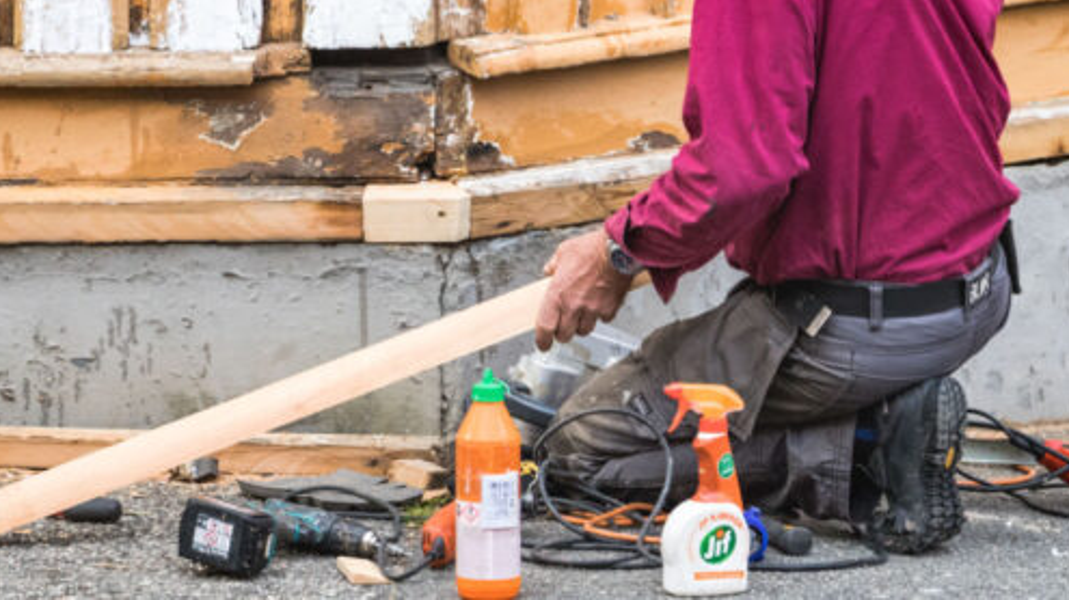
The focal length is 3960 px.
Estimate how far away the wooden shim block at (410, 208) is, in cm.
1047.7
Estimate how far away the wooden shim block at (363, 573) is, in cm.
817.2
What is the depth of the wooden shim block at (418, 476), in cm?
971.1
